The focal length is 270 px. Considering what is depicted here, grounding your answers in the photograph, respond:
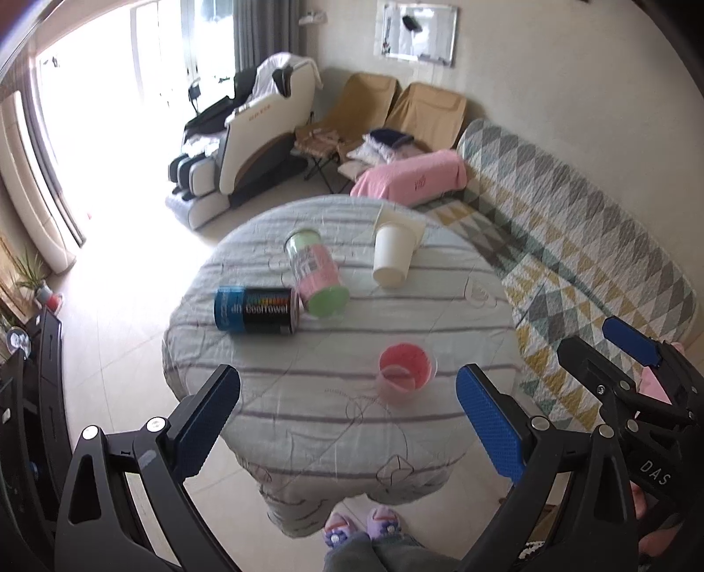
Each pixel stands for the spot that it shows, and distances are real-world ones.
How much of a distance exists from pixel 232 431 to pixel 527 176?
55.55 inches

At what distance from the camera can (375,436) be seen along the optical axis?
28.7 cm

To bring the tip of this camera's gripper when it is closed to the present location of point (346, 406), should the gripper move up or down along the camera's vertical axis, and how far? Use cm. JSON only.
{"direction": "down", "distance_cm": 10.8}

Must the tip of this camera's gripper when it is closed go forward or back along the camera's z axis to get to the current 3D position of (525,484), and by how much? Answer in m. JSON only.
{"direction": "back", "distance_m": 0.089}

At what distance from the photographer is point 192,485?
711mm

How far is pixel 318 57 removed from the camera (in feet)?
6.07

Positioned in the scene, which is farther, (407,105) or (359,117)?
(359,117)

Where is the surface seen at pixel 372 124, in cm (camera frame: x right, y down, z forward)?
(18.5, -118.8, 168.9)

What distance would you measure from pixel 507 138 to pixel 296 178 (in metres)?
1.64

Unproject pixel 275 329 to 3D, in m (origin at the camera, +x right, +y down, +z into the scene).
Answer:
(-0.094, 0.053, 0.348)

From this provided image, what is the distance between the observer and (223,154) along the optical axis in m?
1.40

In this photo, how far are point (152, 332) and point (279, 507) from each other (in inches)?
49.92

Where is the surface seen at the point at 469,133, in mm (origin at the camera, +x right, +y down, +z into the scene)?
(645, -820, 1146)

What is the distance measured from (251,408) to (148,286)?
4.918 ft

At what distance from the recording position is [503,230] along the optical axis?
1163mm

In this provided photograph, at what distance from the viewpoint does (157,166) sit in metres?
2.05

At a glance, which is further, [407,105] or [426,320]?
[407,105]

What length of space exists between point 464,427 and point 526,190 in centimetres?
118.6

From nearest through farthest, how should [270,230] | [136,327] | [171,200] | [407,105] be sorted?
[270,230] → [136,327] → [407,105] → [171,200]

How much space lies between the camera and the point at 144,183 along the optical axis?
208.5 cm

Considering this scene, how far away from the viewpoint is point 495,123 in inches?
44.22

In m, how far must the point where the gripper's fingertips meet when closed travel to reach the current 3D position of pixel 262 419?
0.23

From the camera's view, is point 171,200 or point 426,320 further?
point 171,200

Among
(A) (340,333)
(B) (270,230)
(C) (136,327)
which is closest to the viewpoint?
(A) (340,333)

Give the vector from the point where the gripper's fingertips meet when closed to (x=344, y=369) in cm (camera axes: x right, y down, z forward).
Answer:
(-0.2, 7.0, 21.3)

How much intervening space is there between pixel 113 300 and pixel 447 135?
7.418ft

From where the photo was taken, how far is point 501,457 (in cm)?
6.5
